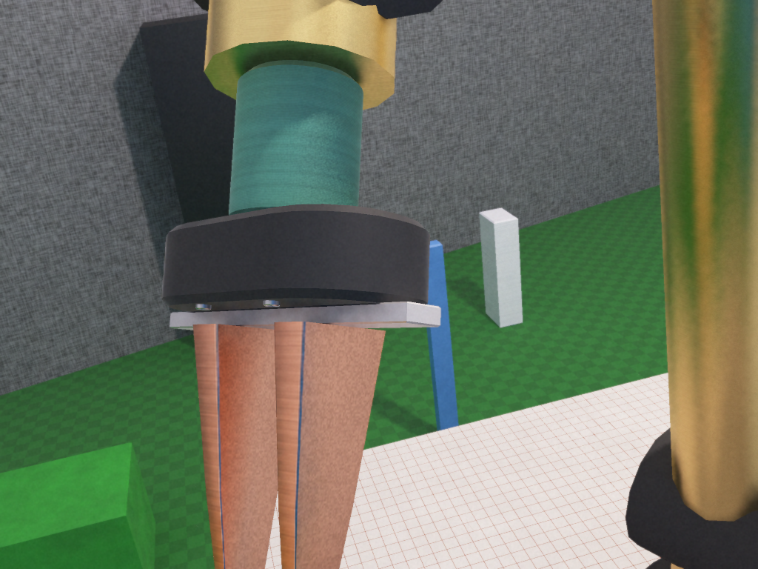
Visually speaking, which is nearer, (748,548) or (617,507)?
(748,548)

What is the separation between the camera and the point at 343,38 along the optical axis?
234mm

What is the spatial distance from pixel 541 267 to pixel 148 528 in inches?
72.68

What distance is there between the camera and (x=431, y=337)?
1.833m

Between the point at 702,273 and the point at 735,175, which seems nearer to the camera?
the point at 735,175

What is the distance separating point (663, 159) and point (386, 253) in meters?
0.204

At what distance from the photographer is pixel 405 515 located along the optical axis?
675 mm

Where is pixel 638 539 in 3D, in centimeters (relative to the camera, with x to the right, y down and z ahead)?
(16.8, 16.5, 48.5)

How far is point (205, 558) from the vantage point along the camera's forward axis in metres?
1.696

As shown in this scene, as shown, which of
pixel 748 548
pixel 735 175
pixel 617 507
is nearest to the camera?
pixel 735 175

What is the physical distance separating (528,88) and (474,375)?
148.5 cm

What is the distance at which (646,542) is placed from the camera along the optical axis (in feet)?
1.576

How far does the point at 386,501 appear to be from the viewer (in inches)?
27.33

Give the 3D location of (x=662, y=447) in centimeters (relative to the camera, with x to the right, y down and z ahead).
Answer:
(18.1, 10.4, 48.0)

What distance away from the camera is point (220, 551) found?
0.245 m

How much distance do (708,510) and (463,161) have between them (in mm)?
2798

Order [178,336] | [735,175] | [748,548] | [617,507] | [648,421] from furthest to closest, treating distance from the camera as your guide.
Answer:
1. [178,336]
2. [648,421]
3. [617,507]
4. [748,548]
5. [735,175]

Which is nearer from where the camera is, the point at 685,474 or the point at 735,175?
the point at 735,175

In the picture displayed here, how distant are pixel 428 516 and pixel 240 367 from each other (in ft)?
1.516

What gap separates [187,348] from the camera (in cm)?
269.3

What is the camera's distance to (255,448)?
256mm

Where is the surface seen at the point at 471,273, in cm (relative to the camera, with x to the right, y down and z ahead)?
(37.3, -4.3, 301.4)
